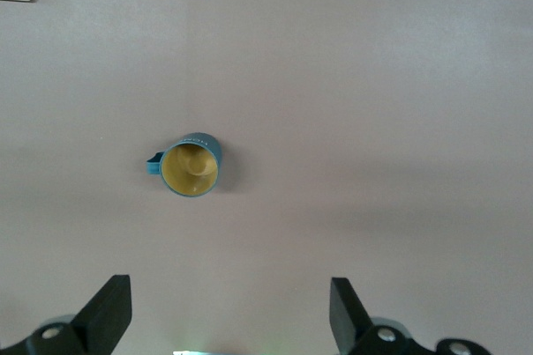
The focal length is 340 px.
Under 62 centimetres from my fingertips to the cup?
yes
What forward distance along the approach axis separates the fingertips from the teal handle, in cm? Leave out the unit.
33.5
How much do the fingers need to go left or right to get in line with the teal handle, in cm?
13.5 to the left
